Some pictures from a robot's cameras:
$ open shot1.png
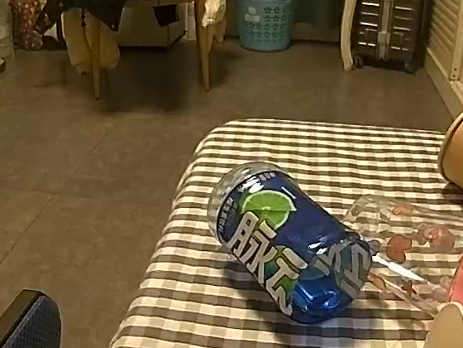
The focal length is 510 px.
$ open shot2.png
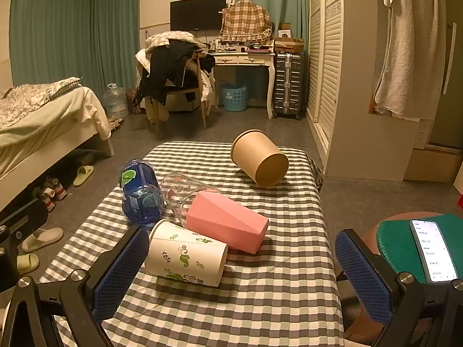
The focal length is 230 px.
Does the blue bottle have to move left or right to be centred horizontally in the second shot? Right.
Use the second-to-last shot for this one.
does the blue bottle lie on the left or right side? Right.
